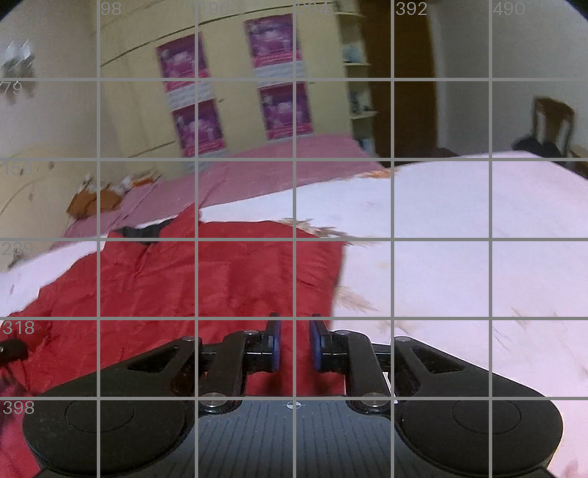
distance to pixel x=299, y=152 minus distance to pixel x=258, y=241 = 1212 mm
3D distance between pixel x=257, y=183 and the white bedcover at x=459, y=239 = 1105 mm
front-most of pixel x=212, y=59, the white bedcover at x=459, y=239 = the white bedcover at x=459, y=239
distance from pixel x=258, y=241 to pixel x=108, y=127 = 2391 mm
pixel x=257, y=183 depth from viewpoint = 1267 mm
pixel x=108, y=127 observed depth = 1778 mm
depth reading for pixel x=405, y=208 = 357 mm
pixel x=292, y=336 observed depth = 225 mm
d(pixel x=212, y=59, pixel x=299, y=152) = 1202 mm
